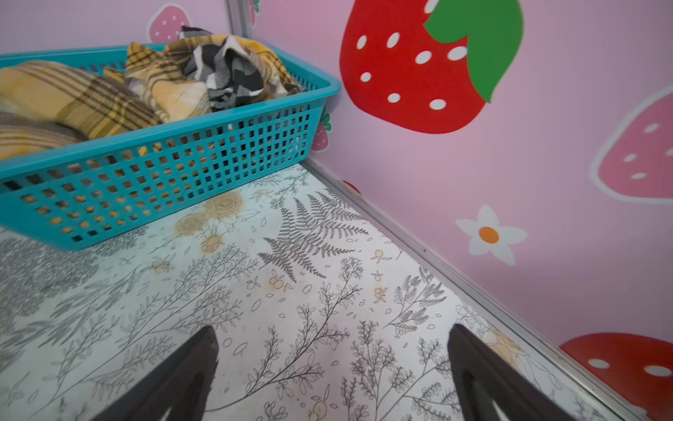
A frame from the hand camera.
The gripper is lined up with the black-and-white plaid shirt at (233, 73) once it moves 10 centimetres to the left and 9 centimetres up.
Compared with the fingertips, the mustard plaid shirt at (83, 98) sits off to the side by 22 centimetres to the left.
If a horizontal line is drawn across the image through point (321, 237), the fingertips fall below it.
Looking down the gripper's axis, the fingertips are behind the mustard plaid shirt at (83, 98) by 17 centimetres.
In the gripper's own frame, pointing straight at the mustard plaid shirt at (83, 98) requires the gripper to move up.
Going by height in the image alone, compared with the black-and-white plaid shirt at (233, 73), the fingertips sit lower.
